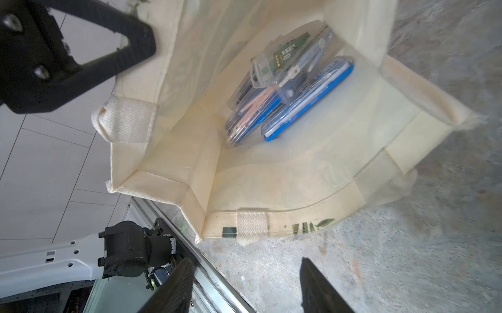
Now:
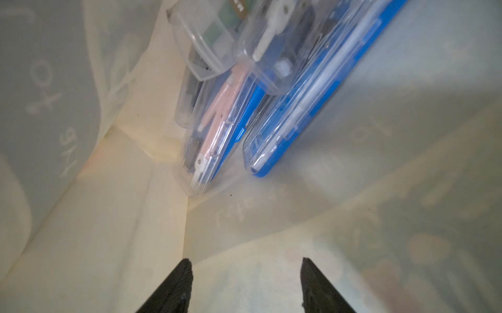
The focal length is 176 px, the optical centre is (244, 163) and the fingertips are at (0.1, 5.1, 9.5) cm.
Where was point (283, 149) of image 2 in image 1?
[282, 128]
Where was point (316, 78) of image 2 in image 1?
[302, 100]
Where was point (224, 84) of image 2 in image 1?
[261, 92]
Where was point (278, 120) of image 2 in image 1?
[282, 115]
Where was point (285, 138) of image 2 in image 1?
[283, 123]
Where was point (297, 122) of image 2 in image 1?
[290, 117]
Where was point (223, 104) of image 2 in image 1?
[258, 101]
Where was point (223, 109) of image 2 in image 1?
[258, 103]
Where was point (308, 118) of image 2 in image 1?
[296, 116]
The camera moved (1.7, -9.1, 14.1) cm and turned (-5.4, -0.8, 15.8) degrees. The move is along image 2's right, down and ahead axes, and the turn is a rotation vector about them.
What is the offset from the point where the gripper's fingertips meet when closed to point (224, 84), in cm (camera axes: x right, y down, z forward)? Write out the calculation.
In image 1: (261, 92)
Lens distortion: small, but non-square pixels can throw off triangulation
Depth by eye ≈ 16.1 cm
Right of the camera ≈ -1.8 cm
Down from the camera ≈ -6.8 cm
Offset = (right, down, depth) - fingertips = (-1.8, -6.8, 16.1) - (0.1, 5.1, 9.5) = (-1.9, -11.9, 6.6) cm
If I closed now, would that point be between the fingertips? no
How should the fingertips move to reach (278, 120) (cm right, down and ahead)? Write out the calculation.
In image 1: (282, 115)
Lens distortion: small, but non-square pixels can throw off triangulation
Depth by eye ≈ 15.2 cm
Right of the camera ≈ 2.9 cm
Down from the camera ≈ -3.5 cm
Offset = (right, down, depth) - fingertips = (2.9, -3.5, 15.2) - (0.1, 5.1, 9.5) = (2.8, -8.6, 5.7) cm
If I closed now, would that point be between the fingertips? no
